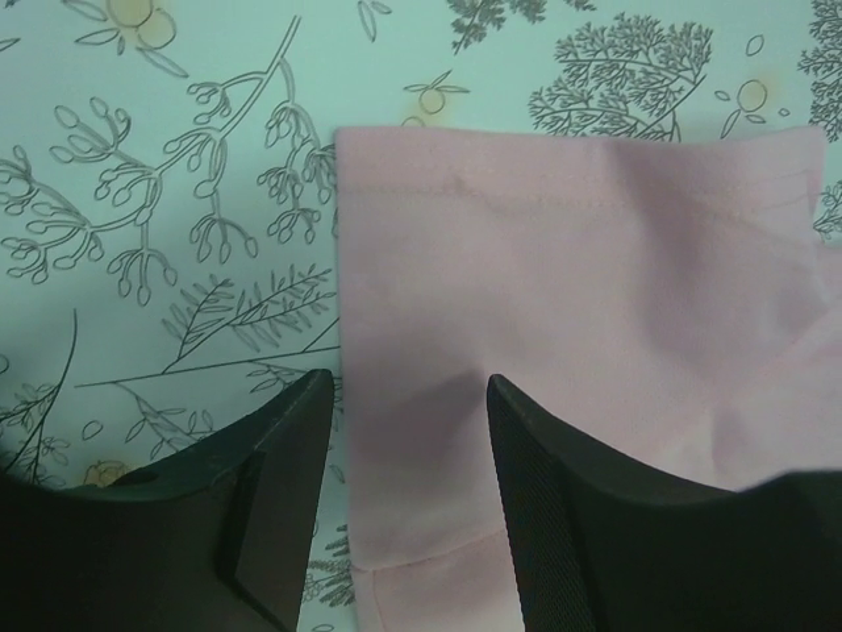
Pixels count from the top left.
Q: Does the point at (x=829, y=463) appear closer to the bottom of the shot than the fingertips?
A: Yes.
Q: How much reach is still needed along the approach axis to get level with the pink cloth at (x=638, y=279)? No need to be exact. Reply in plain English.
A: The pink cloth at (x=638, y=279): 3 cm.
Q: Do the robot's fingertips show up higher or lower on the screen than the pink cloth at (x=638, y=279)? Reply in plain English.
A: The robot's fingertips are lower in the frame.
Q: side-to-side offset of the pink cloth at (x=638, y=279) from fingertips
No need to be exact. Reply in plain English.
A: Just about 7 cm to the right.
